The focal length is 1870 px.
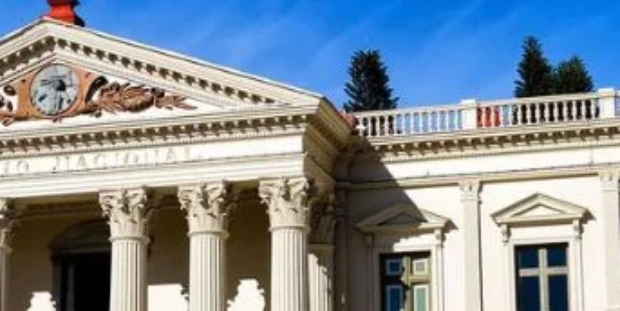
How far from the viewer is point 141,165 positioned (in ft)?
133

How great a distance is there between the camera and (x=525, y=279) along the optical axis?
41.1 metres

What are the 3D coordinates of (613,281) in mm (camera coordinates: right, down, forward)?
(6471, 2689, 40226)

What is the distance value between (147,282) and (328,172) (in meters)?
4.72

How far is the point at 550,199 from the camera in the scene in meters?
41.0

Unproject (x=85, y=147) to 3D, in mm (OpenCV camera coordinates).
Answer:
(-4916, -184, 40782)

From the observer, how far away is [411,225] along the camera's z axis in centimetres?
4163

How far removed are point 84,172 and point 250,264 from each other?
4.42 meters

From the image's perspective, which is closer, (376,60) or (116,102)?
(116,102)

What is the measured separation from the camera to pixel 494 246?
4120 centimetres

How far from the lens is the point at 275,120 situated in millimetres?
39473

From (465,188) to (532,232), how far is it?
1755 mm

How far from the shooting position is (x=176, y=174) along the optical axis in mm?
40166

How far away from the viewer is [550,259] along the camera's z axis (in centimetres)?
4111

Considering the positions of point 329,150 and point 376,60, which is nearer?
point 329,150

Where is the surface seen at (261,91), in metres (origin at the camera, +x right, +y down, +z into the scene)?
(-1.04, -1.36, 39.70)

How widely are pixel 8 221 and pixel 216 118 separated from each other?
5392 mm

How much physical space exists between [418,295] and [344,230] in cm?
220

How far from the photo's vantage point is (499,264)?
41062mm

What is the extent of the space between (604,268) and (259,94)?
27.2 ft
